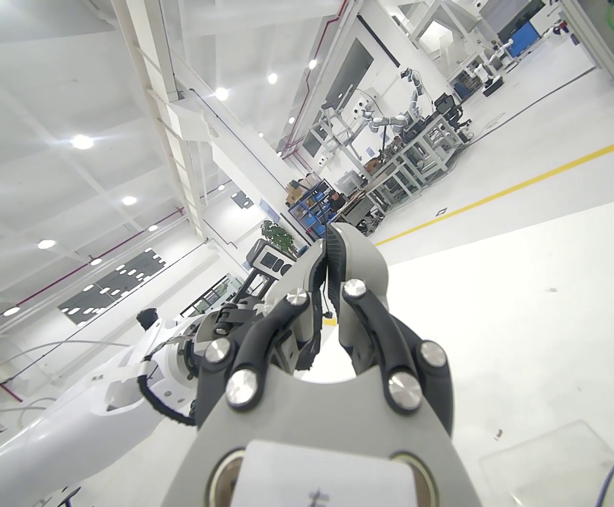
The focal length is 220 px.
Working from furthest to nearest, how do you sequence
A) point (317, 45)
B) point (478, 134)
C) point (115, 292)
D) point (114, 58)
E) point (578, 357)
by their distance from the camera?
1. point (115, 292)
2. point (317, 45)
3. point (478, 134)
4. point (114, 58)
5. point (578, 357)

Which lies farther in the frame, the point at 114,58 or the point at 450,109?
the point at 450,109

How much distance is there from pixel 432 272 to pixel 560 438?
35.9 centimetres

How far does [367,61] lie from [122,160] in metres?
5.334

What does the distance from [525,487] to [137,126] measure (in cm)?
498.5

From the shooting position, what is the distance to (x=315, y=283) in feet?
0.328

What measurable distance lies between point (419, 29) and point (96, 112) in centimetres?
598.0

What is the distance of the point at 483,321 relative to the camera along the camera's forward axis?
0.338 meters

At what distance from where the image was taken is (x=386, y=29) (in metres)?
4.431

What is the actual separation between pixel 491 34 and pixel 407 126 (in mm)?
3432

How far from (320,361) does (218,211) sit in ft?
20.512

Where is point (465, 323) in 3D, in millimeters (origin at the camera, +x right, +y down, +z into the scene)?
(235, 146, 360)

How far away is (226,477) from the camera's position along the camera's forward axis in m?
0.047

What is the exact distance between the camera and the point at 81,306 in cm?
476.7

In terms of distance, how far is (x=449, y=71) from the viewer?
15.838 ft

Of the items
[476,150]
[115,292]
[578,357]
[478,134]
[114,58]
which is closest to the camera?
[578,357]

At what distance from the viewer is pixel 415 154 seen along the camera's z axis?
3.876 m

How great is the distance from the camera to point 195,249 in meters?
6.032

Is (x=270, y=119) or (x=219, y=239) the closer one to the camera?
(x=270, y=119)

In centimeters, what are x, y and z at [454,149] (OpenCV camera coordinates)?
(223.4, -152.3, 370.5)

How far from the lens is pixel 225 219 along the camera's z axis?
601.4 centimetres

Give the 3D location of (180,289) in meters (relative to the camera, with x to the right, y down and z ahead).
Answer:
(-3.797, 1.358, 5.570)

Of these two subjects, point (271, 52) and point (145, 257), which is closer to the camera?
point (271, 52)
